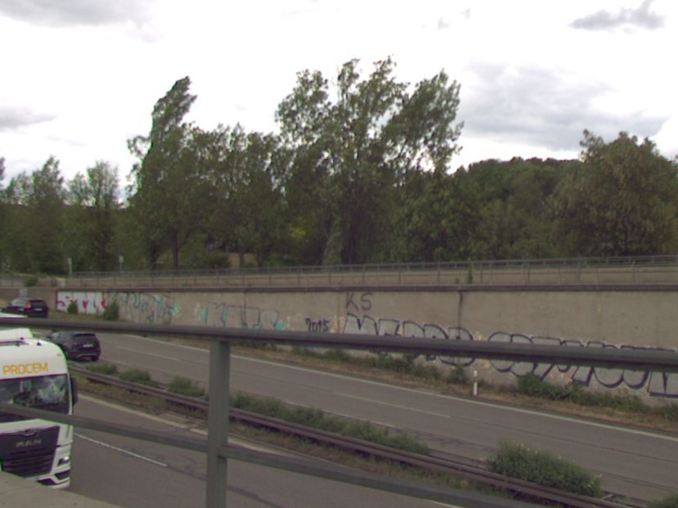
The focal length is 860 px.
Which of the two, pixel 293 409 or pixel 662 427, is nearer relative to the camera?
pixel 662 427

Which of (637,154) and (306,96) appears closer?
(637,154)

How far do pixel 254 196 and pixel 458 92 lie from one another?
60.5 ft

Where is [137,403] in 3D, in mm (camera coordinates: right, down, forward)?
(-7708, 5542, 33114)

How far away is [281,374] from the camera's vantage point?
4320 centimetres

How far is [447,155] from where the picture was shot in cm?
6685

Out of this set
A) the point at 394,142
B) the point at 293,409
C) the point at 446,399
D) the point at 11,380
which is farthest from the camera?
the point at 394,142

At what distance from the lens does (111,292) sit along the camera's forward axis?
6271 centimetres

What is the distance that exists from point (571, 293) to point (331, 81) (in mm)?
35959

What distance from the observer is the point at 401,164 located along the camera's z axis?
208 feet

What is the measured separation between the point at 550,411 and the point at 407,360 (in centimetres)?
942

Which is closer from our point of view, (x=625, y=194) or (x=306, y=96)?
(x=625, y=194)

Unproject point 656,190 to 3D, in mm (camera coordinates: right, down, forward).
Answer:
(17148, -3333, 46079)

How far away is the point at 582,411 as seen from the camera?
34.7m

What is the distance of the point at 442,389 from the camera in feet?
130

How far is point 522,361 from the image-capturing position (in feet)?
126

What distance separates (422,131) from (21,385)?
49861 millimetres

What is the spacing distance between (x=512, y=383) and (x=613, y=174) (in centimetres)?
1335

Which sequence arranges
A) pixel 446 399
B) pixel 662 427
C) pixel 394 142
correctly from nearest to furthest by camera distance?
1. pixel 662 427
2. pixel 446 399
3. pixel 394 142

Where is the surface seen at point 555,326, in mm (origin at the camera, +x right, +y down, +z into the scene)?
(9436, 3069, 37331)

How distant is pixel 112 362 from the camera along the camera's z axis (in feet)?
139

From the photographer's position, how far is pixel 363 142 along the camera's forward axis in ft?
202

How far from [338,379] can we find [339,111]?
37249 mm
